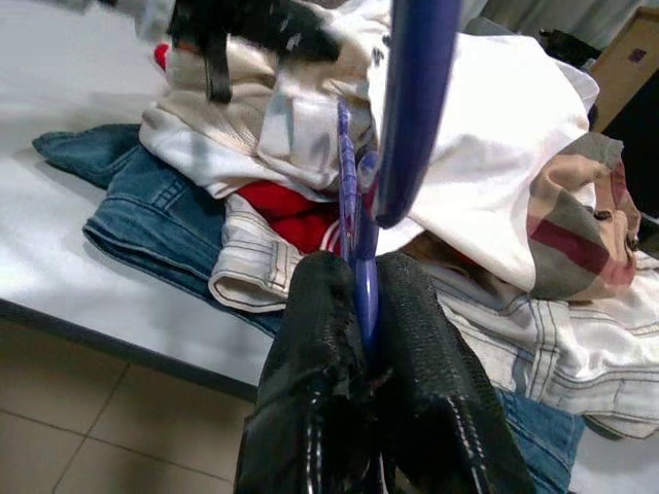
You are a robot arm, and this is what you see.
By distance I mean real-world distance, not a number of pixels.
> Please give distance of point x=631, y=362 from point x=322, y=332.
Around 303 millimeters, point to point.
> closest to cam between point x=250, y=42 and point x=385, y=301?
Point x=385, y=301 is nearer.
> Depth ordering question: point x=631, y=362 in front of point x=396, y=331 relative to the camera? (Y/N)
N
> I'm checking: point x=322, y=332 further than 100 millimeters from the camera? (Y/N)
N
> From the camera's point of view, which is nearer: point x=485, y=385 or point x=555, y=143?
The closer one is point x=485, y=385.
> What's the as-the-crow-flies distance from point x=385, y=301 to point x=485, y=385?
Estimated: 21 millimeters.
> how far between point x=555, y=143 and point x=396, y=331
Just about 302 millimeters.
